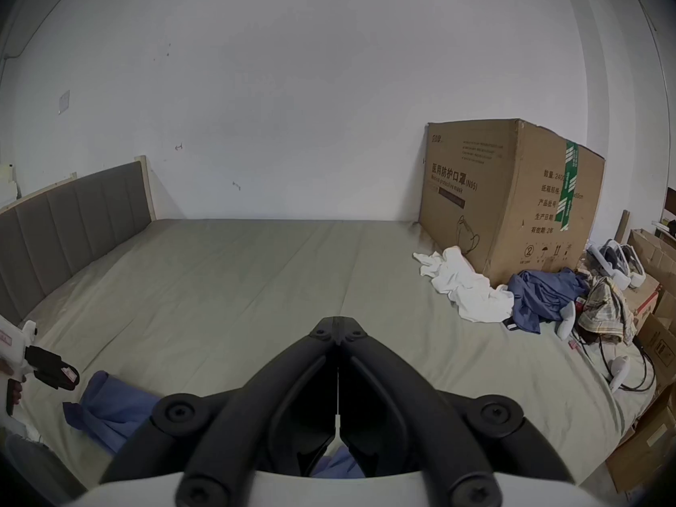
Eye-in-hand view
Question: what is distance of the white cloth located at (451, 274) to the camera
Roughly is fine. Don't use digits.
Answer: six hundred eleven millimetres

